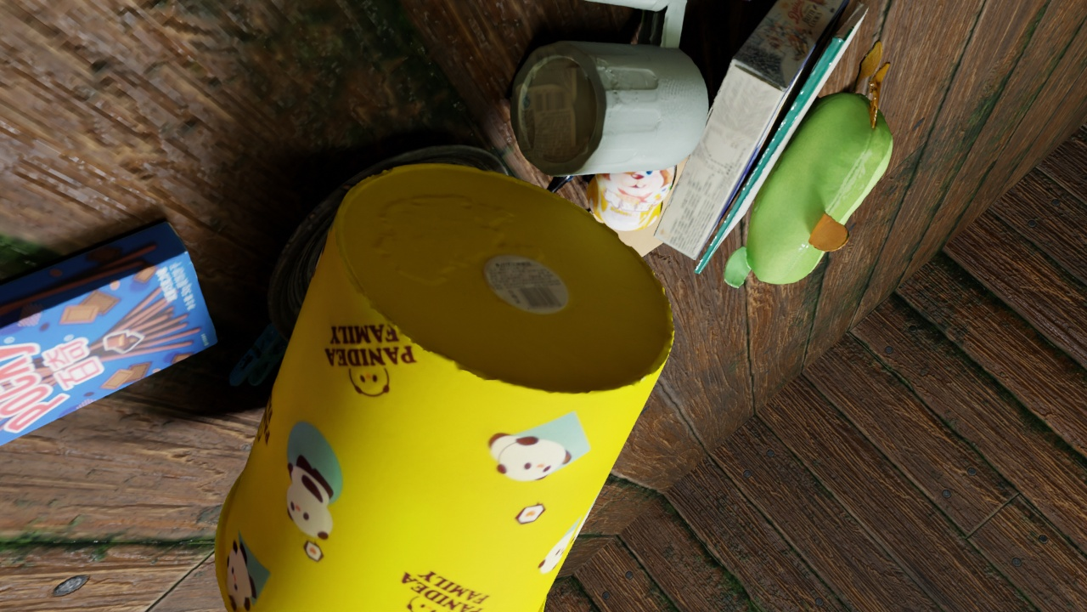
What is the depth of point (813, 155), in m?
0.681
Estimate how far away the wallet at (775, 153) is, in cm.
79.0
